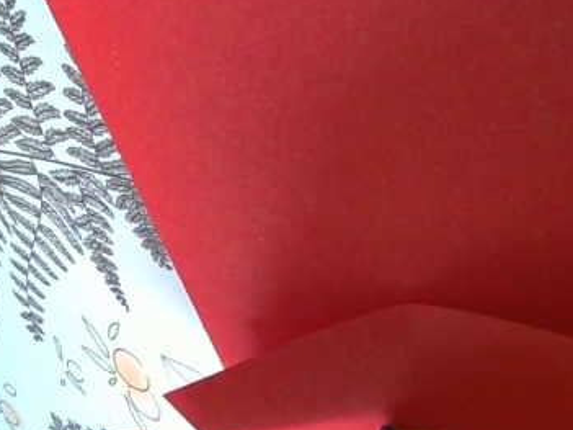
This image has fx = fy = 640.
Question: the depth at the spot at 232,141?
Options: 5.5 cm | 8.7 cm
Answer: 8.7 cm

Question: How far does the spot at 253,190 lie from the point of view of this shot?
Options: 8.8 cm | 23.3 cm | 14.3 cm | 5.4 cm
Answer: 8.8 cm

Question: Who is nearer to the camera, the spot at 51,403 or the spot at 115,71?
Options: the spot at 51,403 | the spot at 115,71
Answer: the spot at 115,71

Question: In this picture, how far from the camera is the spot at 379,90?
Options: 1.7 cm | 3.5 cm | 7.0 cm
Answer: 7.0 cm

